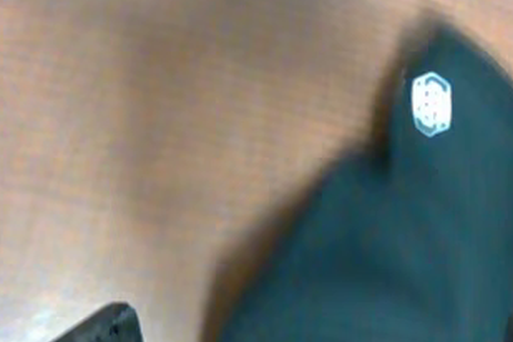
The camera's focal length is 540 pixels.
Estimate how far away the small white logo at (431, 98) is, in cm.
24.4
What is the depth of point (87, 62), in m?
0.210
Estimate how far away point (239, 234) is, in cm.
21.9
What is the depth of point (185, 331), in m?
0.207
